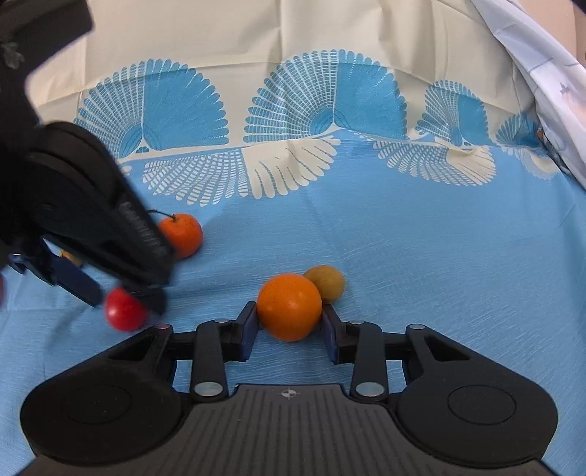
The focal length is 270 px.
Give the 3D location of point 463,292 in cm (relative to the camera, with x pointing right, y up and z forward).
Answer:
(12.1, -3.3, 16.3)

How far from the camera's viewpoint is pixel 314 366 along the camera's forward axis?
133mm

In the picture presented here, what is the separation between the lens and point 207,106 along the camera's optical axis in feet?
1.14

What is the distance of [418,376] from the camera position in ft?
0.22

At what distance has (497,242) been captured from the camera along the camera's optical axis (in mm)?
207

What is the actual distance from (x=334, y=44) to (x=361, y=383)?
1.446ft

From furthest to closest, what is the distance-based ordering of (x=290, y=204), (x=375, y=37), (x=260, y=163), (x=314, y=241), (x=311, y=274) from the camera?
(x=375, y=37) → (x=260, y=163) → (x=290, y=204) → (x=314, y=241) → (x=311, y=274)

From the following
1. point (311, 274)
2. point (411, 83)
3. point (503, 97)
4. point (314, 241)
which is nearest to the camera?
point (311, 274)

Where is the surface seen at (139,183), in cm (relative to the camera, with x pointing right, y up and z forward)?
(-19.0, 7.7, 30.2)

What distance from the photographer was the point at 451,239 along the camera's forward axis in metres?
0.21

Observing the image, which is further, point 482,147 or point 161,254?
point 482,147

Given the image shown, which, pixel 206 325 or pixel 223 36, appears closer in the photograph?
pixel 206 325

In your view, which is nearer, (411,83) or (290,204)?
(290,204)

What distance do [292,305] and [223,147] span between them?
1.020ft

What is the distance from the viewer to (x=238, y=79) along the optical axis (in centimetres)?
34.0

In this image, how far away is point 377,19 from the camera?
0.32 m

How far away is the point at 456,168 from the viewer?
32.4cm

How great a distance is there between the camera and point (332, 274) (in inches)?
6.40

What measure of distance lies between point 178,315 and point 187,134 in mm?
295

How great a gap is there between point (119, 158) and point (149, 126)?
2.61 inches

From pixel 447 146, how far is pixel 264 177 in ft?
0.95

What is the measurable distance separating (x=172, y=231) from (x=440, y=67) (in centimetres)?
53.9

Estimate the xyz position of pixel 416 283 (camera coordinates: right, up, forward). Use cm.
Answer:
(8.6, -2.6, 17.2)
